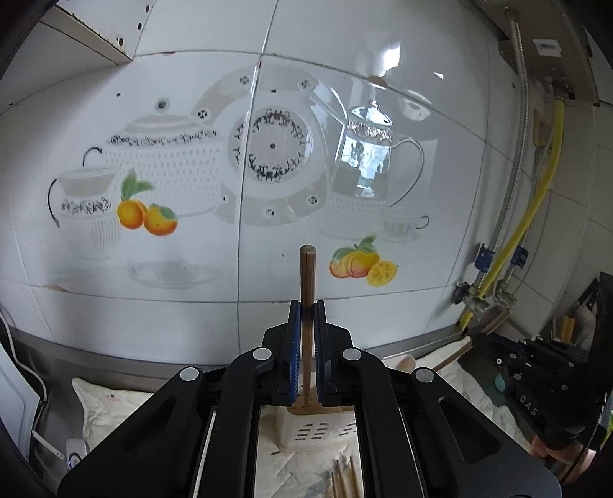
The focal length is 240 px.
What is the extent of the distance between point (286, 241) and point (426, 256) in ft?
0.671

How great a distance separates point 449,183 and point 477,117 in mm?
122

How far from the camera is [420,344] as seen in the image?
375mm

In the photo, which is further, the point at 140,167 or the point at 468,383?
the point at 468,383

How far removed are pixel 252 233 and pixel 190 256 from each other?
0.066 m

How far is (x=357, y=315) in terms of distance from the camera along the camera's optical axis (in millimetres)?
312

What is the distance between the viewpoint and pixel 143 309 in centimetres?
21.6

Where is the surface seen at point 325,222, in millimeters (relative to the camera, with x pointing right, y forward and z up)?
(17, 239, 26)

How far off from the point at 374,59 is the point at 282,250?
225 millimetres

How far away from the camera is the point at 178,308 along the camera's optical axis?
229 millimetres

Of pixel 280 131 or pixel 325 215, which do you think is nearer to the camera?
pixel 280 131

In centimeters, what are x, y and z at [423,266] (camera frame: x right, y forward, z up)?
(16.6, 31.4, -2.7)

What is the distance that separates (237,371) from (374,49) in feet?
0.931

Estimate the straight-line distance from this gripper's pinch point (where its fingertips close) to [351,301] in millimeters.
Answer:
179

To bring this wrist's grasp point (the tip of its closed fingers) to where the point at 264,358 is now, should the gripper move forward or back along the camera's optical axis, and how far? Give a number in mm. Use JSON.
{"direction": "back", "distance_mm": 54}

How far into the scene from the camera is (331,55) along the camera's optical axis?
0.168 metres

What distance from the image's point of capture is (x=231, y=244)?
8.63 inches

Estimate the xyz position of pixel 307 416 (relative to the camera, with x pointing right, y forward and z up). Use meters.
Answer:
(-0.001, 0.205, -0.180)

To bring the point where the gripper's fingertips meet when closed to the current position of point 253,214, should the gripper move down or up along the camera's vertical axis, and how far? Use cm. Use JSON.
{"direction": "up", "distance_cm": 6.5}

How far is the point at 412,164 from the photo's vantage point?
241 millimetres

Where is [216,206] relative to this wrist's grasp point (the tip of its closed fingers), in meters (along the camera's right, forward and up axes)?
(-0.083, 0.070, 0.072)

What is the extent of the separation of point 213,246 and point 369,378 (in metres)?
0.190

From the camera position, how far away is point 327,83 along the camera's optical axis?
18.1 cm

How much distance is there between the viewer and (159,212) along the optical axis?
18.4 centimetres

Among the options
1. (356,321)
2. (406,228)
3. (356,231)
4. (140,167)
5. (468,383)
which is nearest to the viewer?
(140,167)

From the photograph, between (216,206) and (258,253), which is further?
(258,253)

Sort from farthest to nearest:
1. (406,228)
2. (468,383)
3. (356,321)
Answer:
(468,383) → (356,321) → (406,228)
